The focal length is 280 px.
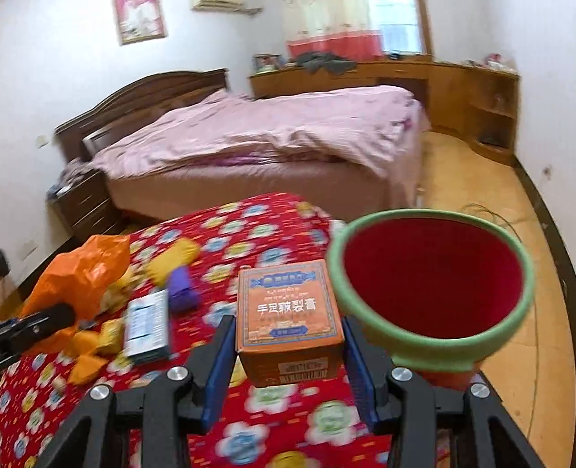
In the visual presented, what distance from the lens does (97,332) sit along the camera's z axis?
0.934 feet

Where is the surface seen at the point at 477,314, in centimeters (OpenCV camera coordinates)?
(28.8, 11.5, 32.9)

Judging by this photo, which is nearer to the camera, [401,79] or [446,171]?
[446,171]

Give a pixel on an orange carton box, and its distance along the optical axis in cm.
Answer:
(288, 322), 10.6 cm

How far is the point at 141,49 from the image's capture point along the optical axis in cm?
191.3

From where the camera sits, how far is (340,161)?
2.804 ft

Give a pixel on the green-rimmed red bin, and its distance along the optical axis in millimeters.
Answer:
(434, 282), 388 millimeters

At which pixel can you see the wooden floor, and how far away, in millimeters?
(510, 209), 1248 millimeters

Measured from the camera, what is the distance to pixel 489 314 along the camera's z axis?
0.954 feet

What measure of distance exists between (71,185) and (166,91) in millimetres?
1351

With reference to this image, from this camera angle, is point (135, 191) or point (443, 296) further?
point (135, 191)

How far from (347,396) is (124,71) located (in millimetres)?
2775

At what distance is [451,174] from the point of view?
169.7cm

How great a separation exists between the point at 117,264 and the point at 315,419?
0.190 meters

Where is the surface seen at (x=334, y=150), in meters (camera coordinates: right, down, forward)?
(0.145, -0.262, 0.828)

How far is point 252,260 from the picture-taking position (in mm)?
354

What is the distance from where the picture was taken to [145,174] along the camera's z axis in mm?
1365

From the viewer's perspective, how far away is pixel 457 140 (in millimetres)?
2307

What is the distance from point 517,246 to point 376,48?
3318 mm

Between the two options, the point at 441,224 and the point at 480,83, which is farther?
the point at 480,83
